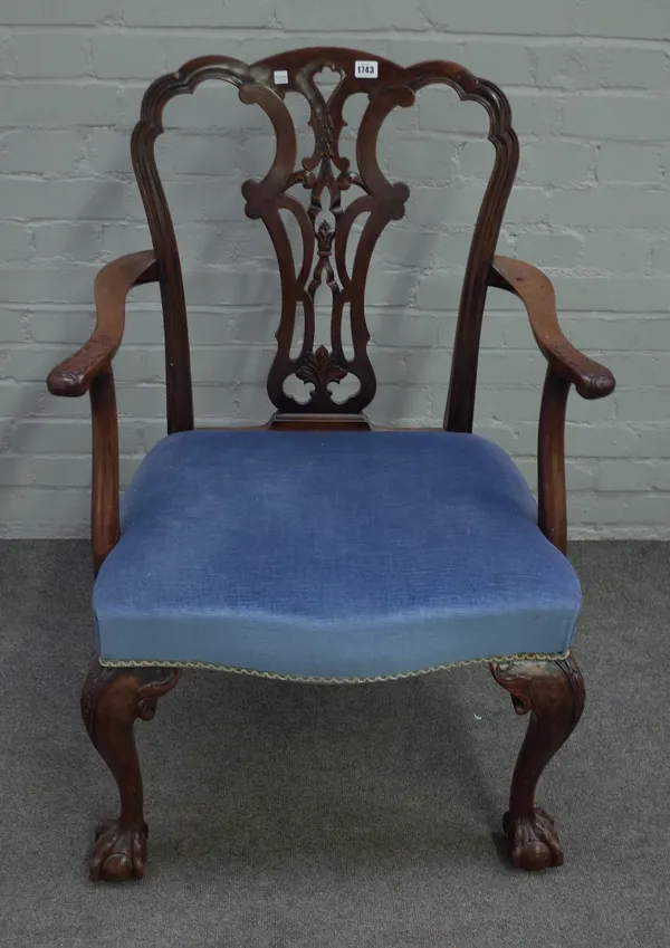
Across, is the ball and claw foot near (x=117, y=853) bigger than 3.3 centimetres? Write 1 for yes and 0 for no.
1
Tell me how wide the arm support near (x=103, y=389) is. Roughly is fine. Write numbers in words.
nine centimetres
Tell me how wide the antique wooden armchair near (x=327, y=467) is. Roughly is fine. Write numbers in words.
sixty centimetres
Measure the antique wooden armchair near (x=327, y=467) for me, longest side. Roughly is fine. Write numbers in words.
one hundred seven centimetres
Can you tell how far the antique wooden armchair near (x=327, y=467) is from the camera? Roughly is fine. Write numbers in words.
two hundred eight centimetres
